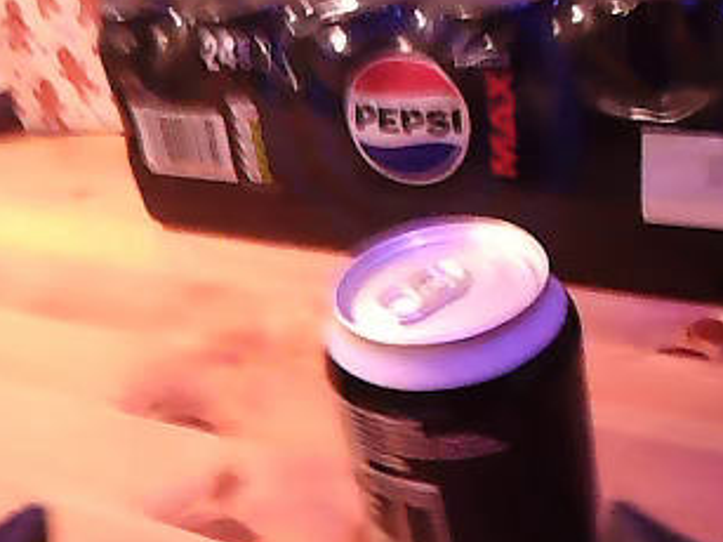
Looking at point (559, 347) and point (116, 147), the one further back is point (116, 147).
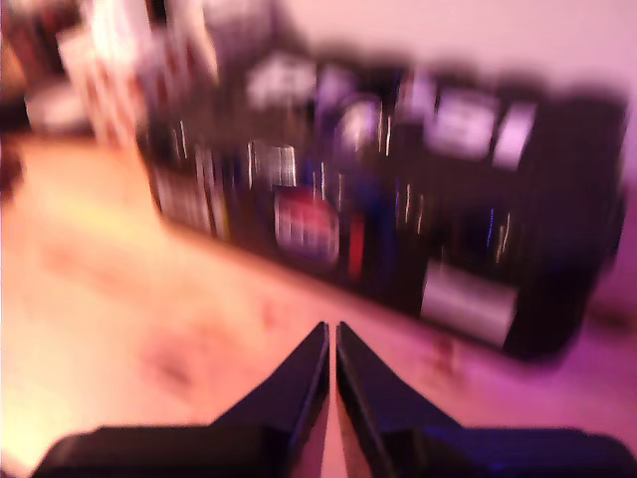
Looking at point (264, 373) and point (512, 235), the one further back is point (264, 373).
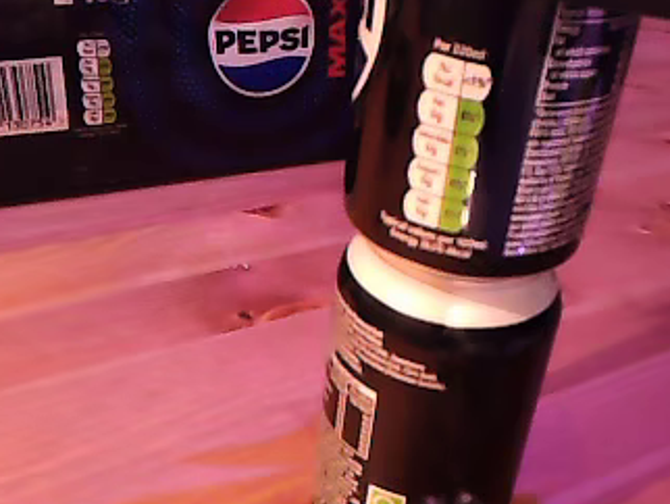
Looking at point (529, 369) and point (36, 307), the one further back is point (36, 307).
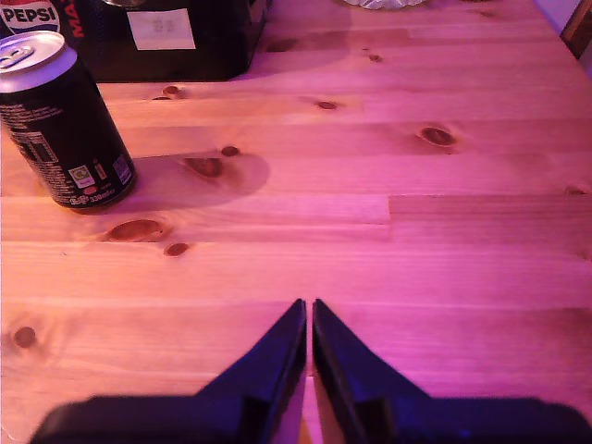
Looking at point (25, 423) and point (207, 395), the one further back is point (25, 423).
